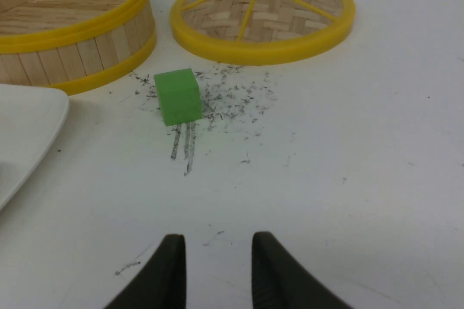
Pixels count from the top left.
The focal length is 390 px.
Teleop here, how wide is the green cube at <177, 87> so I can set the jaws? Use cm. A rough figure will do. 4 centimeters wide.
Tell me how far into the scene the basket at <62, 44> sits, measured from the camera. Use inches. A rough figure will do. Approximately 14 inches.
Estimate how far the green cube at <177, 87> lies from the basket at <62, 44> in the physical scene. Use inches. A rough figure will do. Straight line: 5 inches.
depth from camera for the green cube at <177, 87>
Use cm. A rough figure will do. Looks like 33 centimeters.
